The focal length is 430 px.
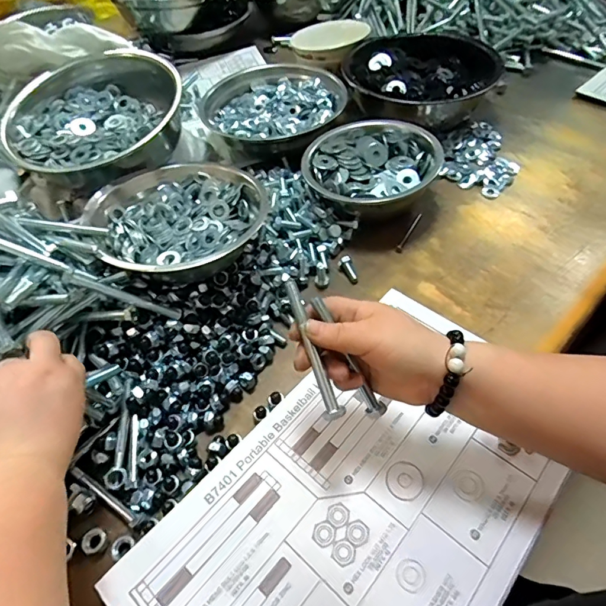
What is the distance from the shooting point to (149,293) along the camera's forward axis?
43.3 centimetres

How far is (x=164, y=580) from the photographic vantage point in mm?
325

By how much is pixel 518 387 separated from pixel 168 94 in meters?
0.519

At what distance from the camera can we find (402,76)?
679 millimetres

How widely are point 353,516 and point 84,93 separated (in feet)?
2.047

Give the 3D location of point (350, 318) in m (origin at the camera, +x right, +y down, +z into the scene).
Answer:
(0.035, 0.012, 0.321)

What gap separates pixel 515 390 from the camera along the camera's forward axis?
287 mm

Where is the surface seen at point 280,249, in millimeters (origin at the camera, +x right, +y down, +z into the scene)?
(-27, -64, 520)

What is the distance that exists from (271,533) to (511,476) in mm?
201

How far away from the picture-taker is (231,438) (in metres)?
0.396

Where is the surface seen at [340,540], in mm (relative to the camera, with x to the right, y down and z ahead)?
(29, 185, 338)

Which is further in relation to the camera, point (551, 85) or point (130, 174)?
point (551, 85)

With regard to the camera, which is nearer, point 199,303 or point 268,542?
point 268,542

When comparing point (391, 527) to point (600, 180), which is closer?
point (391, 527)

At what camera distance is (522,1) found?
0.825m

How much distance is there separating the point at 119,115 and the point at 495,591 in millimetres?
647

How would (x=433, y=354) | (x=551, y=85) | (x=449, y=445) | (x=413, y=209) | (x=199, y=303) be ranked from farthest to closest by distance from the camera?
(x=551, y=85) → (x=413, y=209) → (x=199, y=303) → (x=449, y=445) → (x=433, y=354)

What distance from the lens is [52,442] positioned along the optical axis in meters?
0.287

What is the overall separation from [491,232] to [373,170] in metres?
0.170

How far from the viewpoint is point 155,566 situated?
1.088 ft

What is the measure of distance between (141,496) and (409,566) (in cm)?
22.5

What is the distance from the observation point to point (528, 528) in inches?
12.98

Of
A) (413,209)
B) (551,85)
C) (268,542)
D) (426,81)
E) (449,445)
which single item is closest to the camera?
(268,542)
